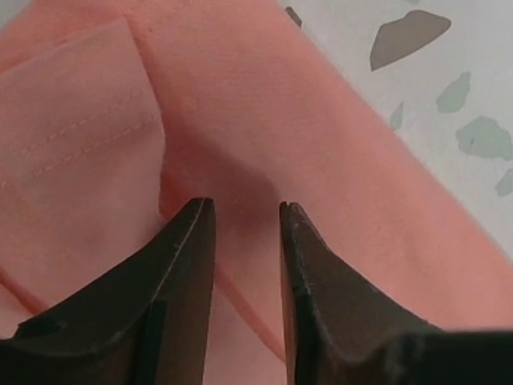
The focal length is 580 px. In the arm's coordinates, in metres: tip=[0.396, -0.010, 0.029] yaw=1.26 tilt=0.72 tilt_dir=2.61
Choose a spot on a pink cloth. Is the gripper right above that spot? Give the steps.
Pink cloth: pixel (158, 37)
Going straight down, the gripper lands at: (239, 202)
Error right in the image ~ -0.022 m
Error up in the image ~ 0.045 m
Image right, in the arm's axes = (cos(yaw), sin(yaw)) = (cos(1.26), sin(1.26)) = (0.306, 0.952)
Image up, in the arm's axes = (-sin(yaw), cos(yaw)) = (-0.952, 0.306)
Move = error right * image right + error up * image up = -0.022 * (0.306, 0.952) + 0.045 * (-0.952, 0.306) = (-0.050, -0.007) m
Target = tip + move = (0.396, -0.010) + (-0.050, -0.007) = (0.346, -0.017) m
Distance to move = sqrt((-0.050)**2 + (-0.007)**2) = 0.050 m
Lined up (within 0.02 m)? 0.050 >= 0.02, so no
